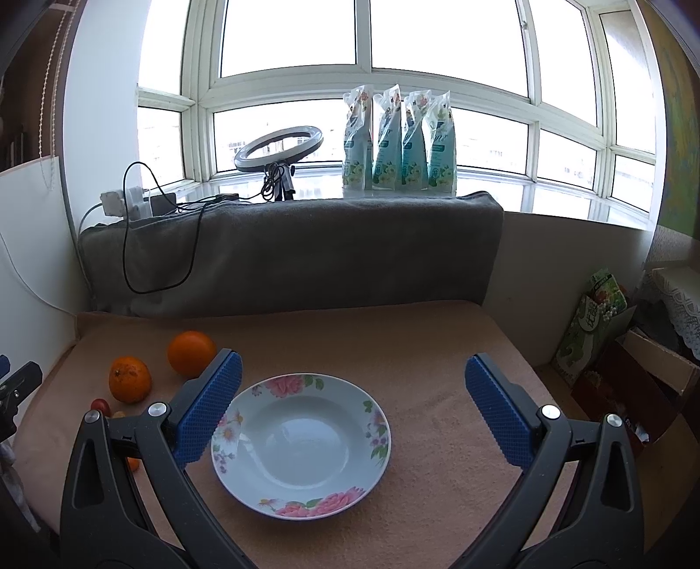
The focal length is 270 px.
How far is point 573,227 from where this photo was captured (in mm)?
430

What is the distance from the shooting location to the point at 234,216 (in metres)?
0.37

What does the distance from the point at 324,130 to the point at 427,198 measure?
83.6cm

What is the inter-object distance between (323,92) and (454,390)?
1104 mm

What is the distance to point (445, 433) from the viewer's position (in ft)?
0.82

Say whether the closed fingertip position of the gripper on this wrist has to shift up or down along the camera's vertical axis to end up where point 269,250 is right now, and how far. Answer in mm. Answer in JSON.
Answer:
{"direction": "up", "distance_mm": 75}

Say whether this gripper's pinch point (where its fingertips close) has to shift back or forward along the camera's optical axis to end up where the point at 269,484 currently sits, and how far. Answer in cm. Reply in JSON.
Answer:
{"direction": "forward", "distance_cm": 6.3}

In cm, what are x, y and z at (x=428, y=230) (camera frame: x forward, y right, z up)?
(40.3, 12.0, 7.2)

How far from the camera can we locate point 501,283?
0.47 m

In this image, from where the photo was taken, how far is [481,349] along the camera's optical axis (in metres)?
0.37

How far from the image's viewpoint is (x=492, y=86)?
93.5cm

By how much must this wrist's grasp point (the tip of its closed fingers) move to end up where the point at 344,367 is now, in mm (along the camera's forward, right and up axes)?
(224, -11, -87)

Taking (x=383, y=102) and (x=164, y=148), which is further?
(x=164, y=148)

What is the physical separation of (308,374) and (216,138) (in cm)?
115.0

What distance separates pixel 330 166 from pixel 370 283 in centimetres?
78.7

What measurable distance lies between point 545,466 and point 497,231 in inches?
17.18

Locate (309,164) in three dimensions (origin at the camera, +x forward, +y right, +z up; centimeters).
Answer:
(108.1, -18.3, 48.1)

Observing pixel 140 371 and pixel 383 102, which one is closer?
pixel 140 371

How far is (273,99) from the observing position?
91.6 cm

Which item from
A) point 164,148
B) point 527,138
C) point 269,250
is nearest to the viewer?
point 269,250

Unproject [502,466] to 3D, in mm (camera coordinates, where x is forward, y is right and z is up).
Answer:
(197, 158, -199)

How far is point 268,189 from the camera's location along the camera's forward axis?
0.45 m

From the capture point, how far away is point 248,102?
90.0cm

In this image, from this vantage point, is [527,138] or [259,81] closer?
[259,81]

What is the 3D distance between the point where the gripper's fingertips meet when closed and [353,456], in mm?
172

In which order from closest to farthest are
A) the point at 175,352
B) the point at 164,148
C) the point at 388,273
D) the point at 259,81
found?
1. the point at 175,352
2. the point at 388,273
3. the point at 164,148
4. the point at 259,81

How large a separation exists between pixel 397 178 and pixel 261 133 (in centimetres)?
79.5
